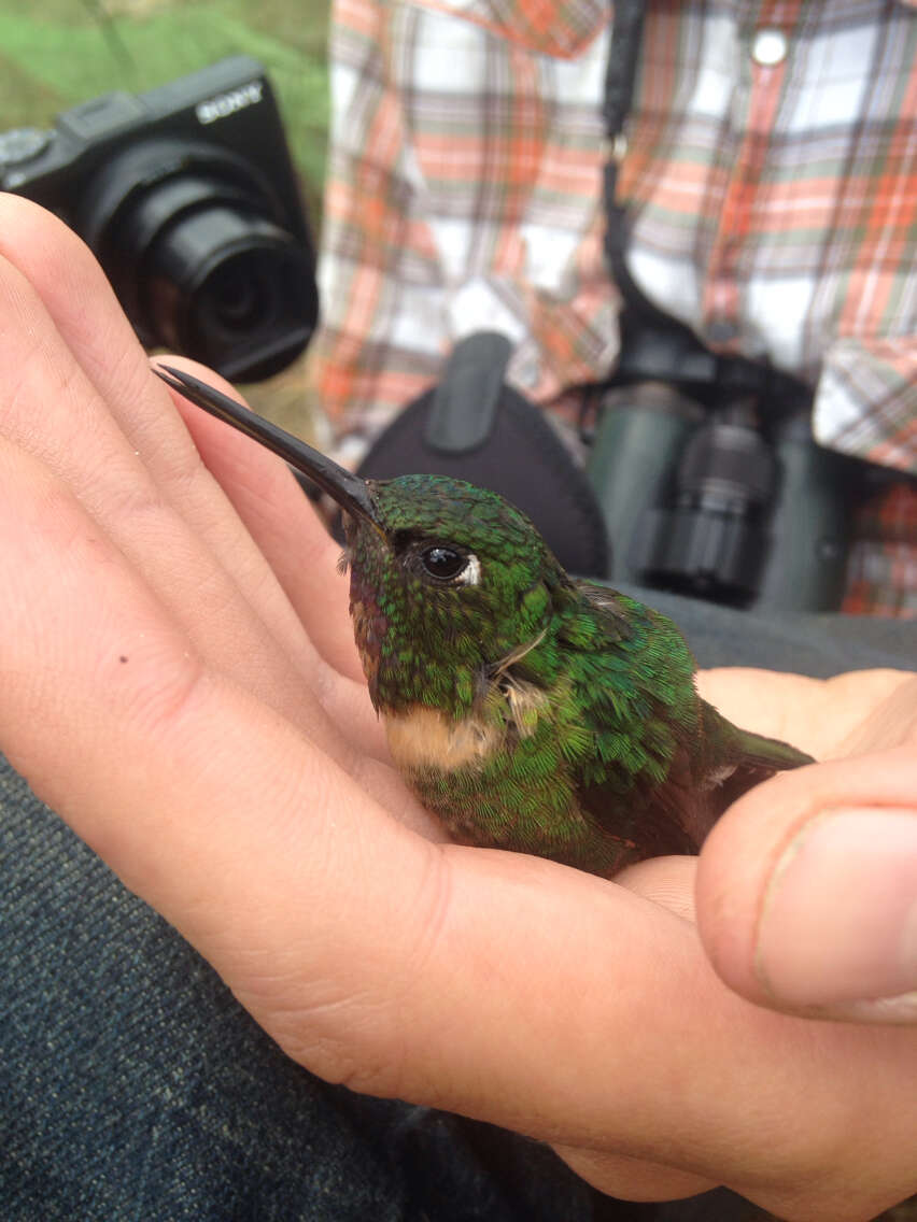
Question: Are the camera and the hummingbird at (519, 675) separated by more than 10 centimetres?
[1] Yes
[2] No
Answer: [1]

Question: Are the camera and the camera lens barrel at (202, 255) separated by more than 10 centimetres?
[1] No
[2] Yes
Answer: [2]

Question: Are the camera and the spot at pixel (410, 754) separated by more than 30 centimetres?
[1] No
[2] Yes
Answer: [1]

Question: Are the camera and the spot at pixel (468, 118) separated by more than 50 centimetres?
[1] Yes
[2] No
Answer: [2]

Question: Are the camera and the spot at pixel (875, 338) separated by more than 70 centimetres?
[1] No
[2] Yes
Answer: [1]

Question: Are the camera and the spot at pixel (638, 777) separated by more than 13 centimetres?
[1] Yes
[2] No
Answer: [1]

